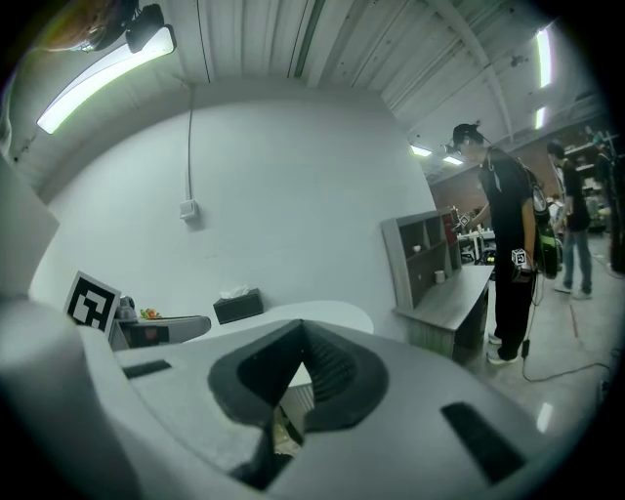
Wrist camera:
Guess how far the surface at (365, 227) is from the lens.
Around 90.6 centimeters.
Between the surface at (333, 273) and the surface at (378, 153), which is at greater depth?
The surface at (378, 153).
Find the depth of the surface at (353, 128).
Around 97.5 centimeters.
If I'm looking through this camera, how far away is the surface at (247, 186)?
Around 73.2 centimeters.
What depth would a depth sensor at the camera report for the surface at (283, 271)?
Around 74.9 centimeters.
